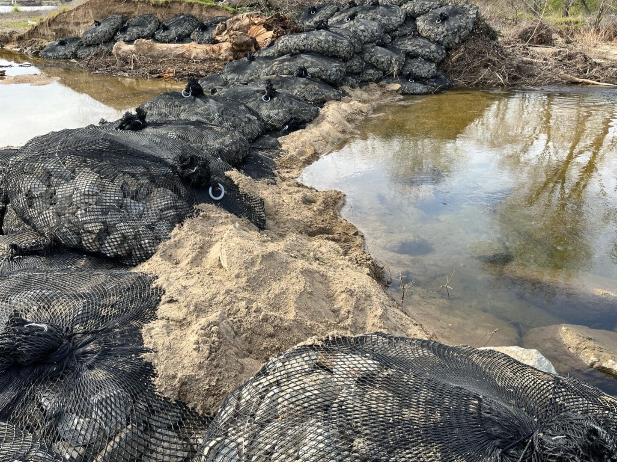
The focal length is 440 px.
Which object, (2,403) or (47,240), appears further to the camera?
(47,240)

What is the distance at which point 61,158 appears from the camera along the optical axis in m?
2.76

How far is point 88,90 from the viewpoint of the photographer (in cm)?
899

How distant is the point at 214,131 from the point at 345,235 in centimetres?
178

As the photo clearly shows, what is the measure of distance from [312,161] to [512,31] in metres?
9.07

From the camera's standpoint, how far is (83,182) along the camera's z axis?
2.65 m

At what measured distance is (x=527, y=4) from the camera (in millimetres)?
15305

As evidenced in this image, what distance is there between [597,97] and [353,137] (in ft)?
16.2

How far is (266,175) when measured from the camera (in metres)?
4.70

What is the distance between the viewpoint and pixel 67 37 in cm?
1470

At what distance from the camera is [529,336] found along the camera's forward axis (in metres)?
2.77

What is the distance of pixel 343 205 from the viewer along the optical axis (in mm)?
4391

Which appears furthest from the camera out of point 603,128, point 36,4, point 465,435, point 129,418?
point 36,4

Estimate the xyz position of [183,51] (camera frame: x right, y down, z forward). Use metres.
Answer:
(-3.03, -4.35, 10.74)

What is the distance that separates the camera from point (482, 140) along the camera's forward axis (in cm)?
584

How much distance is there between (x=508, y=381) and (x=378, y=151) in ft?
14.1

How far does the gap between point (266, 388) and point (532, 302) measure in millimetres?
2259

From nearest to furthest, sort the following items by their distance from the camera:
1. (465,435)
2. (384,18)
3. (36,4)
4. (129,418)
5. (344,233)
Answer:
(465,435)
(129,418)
(344,233)
(384,18)
(36,4)

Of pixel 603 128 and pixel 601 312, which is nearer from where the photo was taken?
pixel 601 312

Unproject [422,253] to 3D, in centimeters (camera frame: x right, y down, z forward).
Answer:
(91, 18, 355)

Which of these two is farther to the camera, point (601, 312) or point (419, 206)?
point (419, 206)

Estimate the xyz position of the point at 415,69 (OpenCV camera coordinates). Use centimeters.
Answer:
(215, -324, 886)

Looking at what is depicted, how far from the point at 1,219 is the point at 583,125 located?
696 centimetres
